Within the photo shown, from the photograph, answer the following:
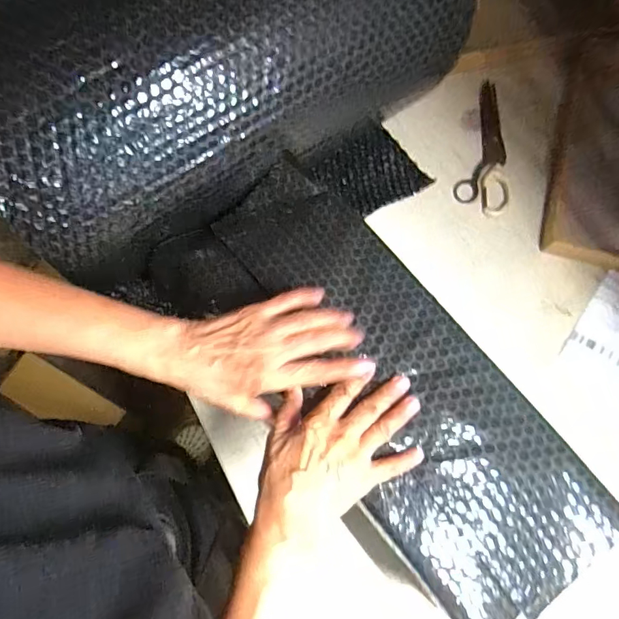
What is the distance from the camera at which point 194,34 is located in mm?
377

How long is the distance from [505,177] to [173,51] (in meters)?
0.465

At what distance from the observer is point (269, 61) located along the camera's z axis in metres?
0.405

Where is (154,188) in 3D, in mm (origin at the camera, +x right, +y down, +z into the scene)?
(-144, -112, 414)

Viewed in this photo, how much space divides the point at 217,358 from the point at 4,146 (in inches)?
9.40

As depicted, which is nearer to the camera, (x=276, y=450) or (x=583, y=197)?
(x=276, y=450)

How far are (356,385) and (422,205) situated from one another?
0.310m

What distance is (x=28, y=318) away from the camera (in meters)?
0.316

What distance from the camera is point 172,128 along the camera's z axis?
0.396 meters

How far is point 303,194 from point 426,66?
7.50 inches

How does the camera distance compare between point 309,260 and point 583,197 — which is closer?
point 309,260

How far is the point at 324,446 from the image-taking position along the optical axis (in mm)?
353

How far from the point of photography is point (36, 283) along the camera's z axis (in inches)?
13.01

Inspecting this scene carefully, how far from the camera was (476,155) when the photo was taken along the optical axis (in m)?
0.646

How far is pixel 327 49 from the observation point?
1.380ft

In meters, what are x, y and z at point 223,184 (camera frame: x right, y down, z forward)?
(-0.087, -0.126, 0.453)

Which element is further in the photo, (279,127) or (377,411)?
(279,127)

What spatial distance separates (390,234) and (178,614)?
1.539 ft

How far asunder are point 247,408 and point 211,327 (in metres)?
0.080

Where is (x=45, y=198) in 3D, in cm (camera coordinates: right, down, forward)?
(-22.3, -9.3, 37.5)

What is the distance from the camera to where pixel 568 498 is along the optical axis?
0.388 m

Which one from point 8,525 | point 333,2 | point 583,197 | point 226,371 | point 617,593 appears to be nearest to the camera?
point 8,525

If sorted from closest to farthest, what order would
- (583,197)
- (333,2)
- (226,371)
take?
(226,371)
(333,2)
(583,197)
